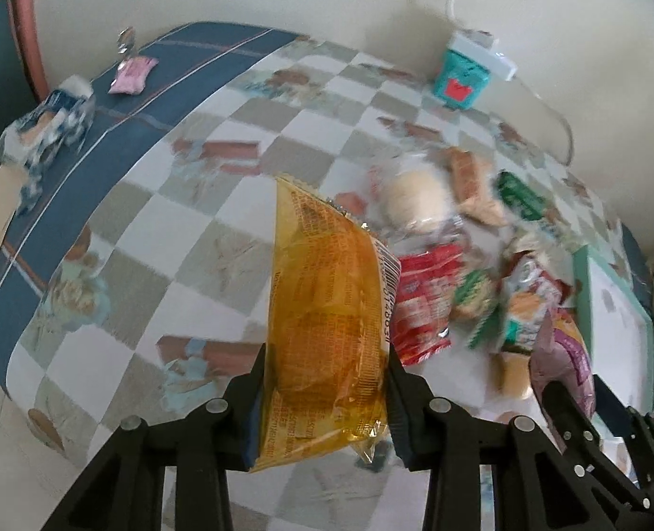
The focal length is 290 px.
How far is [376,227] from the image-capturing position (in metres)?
0.26

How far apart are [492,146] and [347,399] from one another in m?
0.45

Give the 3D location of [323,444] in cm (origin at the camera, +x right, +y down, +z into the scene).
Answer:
(-0.1, 5.9, 8.3)

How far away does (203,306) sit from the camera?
0.20 m

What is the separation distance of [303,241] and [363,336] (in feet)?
0.14

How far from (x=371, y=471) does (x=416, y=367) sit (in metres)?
0.09

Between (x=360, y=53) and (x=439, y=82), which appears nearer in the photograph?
(x=439, y=82)

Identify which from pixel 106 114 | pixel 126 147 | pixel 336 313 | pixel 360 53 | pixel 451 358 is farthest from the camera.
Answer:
pixel 360 53

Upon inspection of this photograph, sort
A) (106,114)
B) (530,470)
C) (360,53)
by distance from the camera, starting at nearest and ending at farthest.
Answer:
(530,470) < (106,114) < (360,53)

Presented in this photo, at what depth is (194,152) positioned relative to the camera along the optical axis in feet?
0.84

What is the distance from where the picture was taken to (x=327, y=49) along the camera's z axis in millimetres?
419

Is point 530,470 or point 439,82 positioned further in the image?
point 439,82

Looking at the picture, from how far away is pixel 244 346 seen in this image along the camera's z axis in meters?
0.19

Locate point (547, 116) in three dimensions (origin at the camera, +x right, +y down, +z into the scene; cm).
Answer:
(43.2, -29.7, 39.5)

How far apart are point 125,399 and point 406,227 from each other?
258mm

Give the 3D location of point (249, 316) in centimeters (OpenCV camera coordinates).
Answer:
(-5.5, 3.6, 19.9)

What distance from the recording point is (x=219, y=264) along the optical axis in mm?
211

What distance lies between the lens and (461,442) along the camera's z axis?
59mm

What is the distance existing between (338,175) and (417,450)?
0.25 metres

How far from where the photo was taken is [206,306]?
0.20 meters

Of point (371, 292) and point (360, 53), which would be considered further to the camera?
point (360, 53)

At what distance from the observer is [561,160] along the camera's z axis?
17.52 inches

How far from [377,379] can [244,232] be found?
0.564ft
